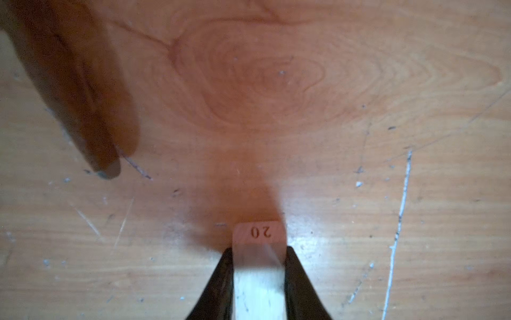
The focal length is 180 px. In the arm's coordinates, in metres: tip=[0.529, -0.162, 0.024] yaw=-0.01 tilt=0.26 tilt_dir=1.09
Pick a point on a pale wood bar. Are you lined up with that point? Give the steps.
Pale wood bar: pixel (258, 232)
Going straight down, the gripper lands at: (258, 255)
Error right in the image ≈ -0.001 m
Error up in the image ≈ 0.018 m
Image right, in the arm's axes = (cos(yaw), sin(yaw)) = (cos(-0.01), sin(-0.01)) = (1.000, -0.010)
Image up, in the arm's axes = (-sin(yaw), cos(yaw)) = (0.010, 1.000)
Move = error right · image right + error up · image up = -0.001 · (1.000, -0.010) + 0.018 · (0.010, 1.000) = (-0.001, 0.018) m
New position = tip + move = (0.529, -0.162) + (-0.001, 0.018) = (0.528, -0.144) m
Length of the move = √((-0.001)² + 0.018²) = 0.018 m
Lined up (within 0.02 m)? 0.018 < 0.02, so yes
